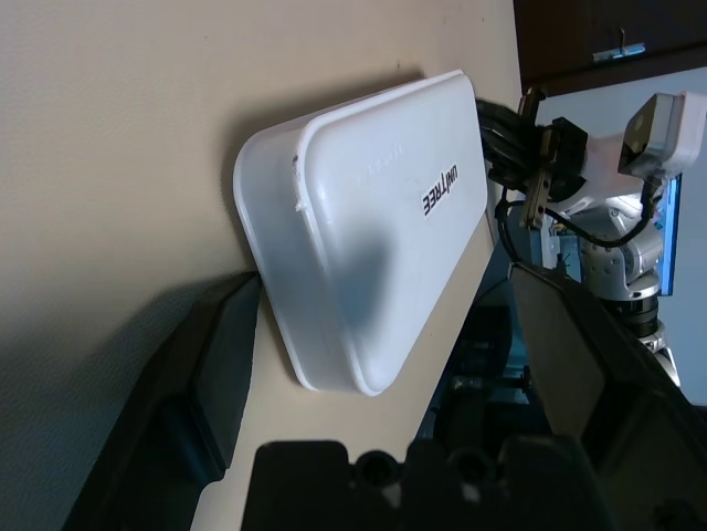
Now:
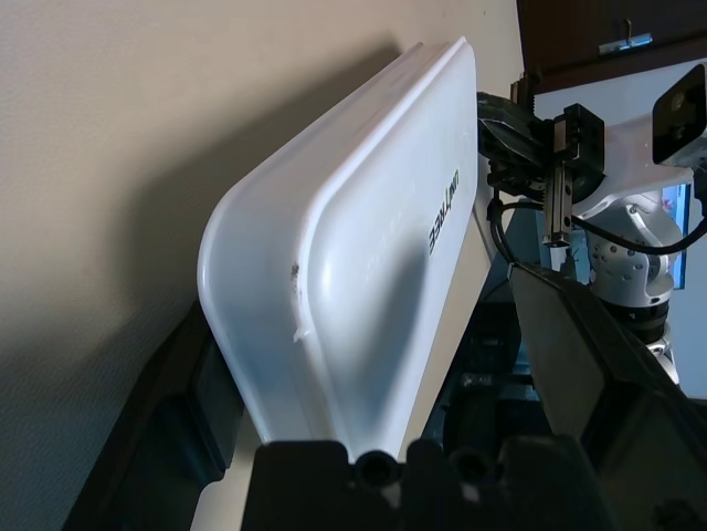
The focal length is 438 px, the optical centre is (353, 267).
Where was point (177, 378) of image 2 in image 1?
on the gripper
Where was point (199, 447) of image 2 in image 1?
on the gripper
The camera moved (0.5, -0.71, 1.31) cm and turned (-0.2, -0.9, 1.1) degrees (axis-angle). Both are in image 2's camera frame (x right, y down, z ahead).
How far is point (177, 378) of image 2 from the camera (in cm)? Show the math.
Same point in image 1: it moves with the camera, so can't triangulate
Depth by eye: about 7.9 cm
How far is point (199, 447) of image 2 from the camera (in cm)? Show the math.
Same point in image 1: it moves with the camera, so can't triangulate
Depth by eye: about 8.3 cm
